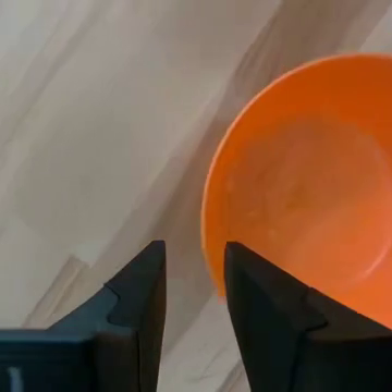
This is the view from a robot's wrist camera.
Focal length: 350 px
Along the approach vector, what's the offset from the TCP to the orange mini bowl at (352, 196), in inches? -> 2.7 inches
State the lateral offset of the orange mini bowl at (352, 196) with respect to the gripper tips. Answer in inches. -> 3.2 inches to the right
